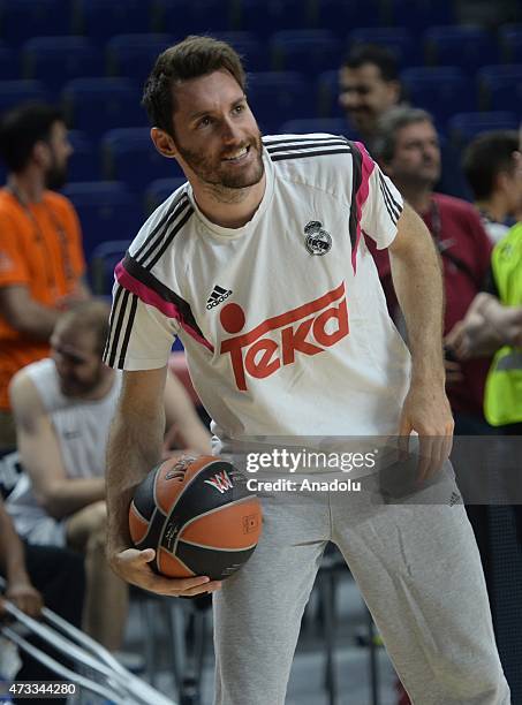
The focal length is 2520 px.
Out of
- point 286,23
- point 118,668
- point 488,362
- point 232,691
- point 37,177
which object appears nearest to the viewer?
point 232,691

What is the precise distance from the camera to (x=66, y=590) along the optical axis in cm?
856

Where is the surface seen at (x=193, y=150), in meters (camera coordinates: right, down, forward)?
(-0.14, -0.42, 5.21)

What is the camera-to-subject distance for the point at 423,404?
5.32 m

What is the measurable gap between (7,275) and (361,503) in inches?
211

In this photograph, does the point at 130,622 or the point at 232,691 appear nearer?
the point at 232,691

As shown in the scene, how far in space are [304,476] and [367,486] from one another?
0.14 metres

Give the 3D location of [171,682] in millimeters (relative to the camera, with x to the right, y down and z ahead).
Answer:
(-359, 1319, 10069)

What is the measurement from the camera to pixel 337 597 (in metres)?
11.6

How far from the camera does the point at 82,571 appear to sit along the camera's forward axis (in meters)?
8.49

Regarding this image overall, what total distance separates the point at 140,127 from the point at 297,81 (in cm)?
150

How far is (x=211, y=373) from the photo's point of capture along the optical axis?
5519 mm

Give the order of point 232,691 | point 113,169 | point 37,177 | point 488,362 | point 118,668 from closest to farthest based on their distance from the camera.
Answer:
point 232,691 → point 118,668 → point 488,362 → point 37,177 → point 113,169

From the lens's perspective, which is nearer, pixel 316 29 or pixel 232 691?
pixel 232 691

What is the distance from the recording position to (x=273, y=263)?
531 centimetres

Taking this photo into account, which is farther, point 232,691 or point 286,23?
point 286,23

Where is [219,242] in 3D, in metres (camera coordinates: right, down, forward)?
(-0.09, -0.23, 5.30)

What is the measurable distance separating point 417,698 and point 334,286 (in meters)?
0.93

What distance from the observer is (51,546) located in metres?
8.61

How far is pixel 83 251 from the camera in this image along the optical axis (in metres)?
14.5

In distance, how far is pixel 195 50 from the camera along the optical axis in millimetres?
5218

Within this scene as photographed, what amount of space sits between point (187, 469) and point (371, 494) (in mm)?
416

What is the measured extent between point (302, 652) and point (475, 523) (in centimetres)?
320
